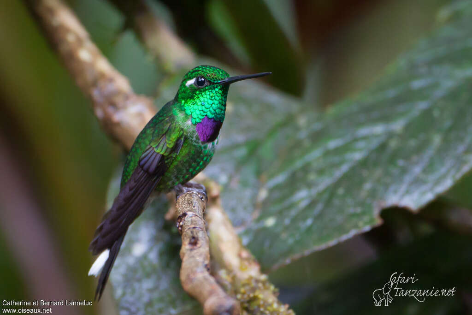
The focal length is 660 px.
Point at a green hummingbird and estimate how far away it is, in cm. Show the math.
Location: (164, 156)
Edge pixels: (89, 273), (222, 71)
Size in pixels = sqrt((222 - 89)^2 + (273 - 71)^2) = 242 px
Physical size: about 7.2 cm
Distance from the camera = focal length * physical size / size in pixels = 660 * 7.2 / 242 = 19.6 cm
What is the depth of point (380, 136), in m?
0.269
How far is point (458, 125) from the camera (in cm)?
25.6
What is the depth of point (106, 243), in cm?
18.7
